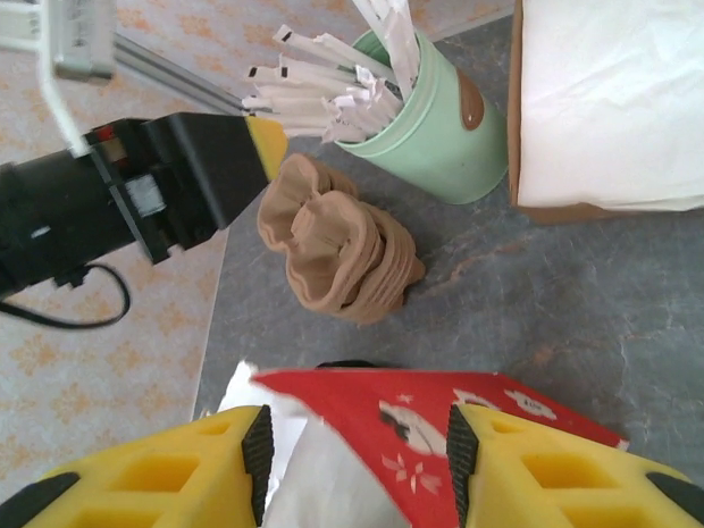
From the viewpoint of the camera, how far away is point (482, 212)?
0.434 meters

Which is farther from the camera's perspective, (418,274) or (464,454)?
(418,274)

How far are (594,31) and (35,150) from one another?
27.71 inches

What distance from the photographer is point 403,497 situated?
148 mm

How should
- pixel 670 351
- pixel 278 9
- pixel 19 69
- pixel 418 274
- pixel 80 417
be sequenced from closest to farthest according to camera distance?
pixel 670 351 < pixel 418 274 < pixel 278 9 < pixel 19 69 < pixel 80 417

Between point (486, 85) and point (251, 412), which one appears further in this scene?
point (486, 85)

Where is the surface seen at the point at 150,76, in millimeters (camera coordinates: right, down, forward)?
(-331, -308, 723)

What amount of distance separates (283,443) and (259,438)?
0.168 meters

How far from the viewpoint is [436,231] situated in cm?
46.6

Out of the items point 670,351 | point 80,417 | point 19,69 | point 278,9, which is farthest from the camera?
point 80,417

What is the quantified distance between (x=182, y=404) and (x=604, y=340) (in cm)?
70.5

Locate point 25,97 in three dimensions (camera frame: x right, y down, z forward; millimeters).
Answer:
(-457, -234, 618)

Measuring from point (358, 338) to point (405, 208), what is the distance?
6.25 inches

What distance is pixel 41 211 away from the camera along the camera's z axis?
20.3 centimetres

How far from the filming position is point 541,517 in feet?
0.176

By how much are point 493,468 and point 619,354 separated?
1.059 feet

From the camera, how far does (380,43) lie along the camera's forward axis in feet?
1.222

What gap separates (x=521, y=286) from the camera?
392 mm

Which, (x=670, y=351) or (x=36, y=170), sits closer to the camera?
(x=36, y=170)

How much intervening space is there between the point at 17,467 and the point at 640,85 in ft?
2.812

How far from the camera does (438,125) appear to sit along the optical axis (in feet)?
1.126

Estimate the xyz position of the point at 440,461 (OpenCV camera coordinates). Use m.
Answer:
(0.037, 0.084, 0.188)

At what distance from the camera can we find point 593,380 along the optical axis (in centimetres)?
33.9
